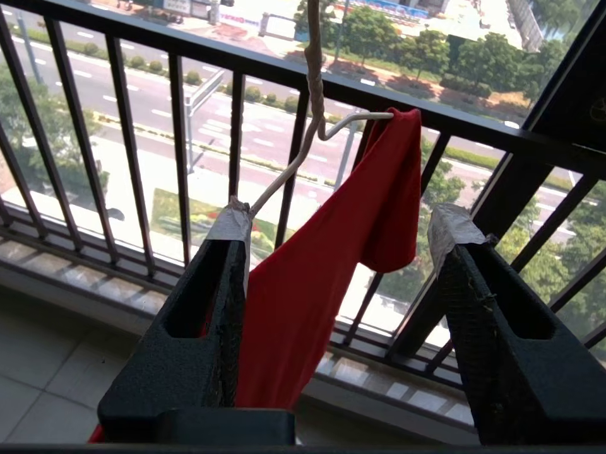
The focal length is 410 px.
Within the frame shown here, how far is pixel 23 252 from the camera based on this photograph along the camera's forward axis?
4.350 ft

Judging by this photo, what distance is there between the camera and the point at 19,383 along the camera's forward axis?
1.303 meters

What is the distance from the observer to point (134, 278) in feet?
4.180

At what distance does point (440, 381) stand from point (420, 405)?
0.287ft

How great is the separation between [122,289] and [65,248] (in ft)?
0.798

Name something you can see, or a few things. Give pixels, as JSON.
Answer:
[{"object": "hanger", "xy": [315, 97]}]

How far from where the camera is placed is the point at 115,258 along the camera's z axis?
1.281 meters

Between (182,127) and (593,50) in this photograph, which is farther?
(182,127)

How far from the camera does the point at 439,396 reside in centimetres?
114.8

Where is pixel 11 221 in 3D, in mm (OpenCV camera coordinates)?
(-970, -20, 1349)

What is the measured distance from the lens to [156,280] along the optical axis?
4.145 feet

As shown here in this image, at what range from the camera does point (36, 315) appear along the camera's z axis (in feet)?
4.712

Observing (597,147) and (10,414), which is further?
(10,414)

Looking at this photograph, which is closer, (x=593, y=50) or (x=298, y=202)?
(x=593, y=50)

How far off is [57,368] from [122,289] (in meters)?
0.374

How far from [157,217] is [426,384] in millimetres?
904

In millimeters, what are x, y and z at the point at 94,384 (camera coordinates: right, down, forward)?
(-684, 515, 1325)

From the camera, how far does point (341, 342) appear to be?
3.800 feet
